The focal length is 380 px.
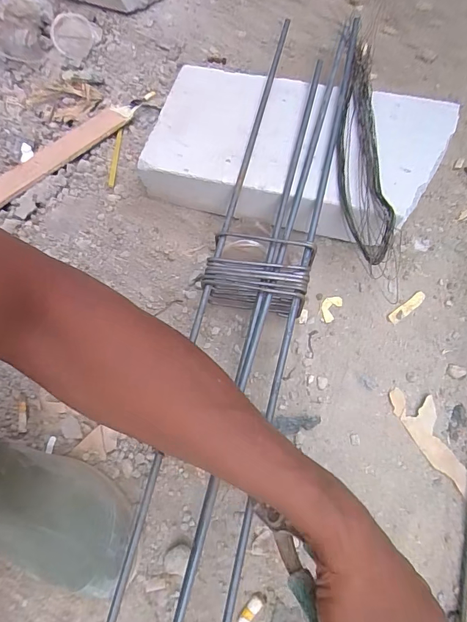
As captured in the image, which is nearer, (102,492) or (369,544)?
(369,544)

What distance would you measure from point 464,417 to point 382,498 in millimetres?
138

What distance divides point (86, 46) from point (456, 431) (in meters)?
0.847

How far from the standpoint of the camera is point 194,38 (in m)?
0.656

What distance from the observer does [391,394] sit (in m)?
0.470

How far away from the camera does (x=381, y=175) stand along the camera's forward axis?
1.511 feet

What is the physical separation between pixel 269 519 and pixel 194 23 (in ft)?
2.596

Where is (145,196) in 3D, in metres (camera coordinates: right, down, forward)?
(-0.130, -0.169, 0.566)

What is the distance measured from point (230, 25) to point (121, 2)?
0.198 meters

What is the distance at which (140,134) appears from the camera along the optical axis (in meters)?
0.618

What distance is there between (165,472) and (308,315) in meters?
0.262

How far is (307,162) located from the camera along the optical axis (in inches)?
18.81

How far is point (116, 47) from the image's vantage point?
2.249 ft

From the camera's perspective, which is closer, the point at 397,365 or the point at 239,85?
the point at 397,365

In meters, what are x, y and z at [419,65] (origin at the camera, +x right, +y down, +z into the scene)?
(0.283, -0.375, 0.585)

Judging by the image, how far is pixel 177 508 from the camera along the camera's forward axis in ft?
1.445

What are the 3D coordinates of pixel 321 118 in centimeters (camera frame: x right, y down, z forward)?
(11.1, -24.5, 48.7)

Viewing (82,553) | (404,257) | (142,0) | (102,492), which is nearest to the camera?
(82,553)

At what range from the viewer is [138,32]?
2.263 ft

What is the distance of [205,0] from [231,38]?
0.341 feet

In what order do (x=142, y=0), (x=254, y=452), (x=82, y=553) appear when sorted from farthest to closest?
1. (x=142, y=0)
2. (x=82, y=553)
3. (x=254, y=452)

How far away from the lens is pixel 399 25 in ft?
2.022

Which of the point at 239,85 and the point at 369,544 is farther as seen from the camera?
the point at 239,85
